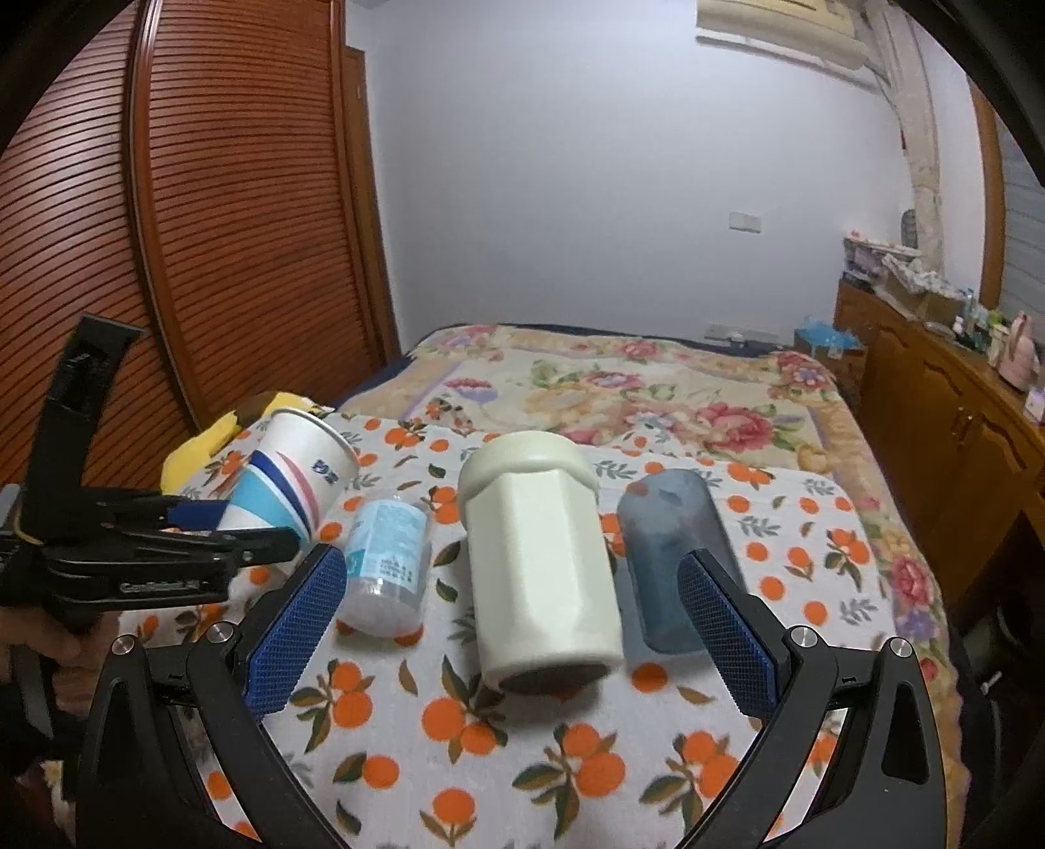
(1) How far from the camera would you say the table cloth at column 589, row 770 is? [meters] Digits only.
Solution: 0.146
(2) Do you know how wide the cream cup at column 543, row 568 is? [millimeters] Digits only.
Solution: 70
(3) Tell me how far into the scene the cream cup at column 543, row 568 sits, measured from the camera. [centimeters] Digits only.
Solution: 17.7
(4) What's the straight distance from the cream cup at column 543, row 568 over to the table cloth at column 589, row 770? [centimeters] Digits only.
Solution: 11.4
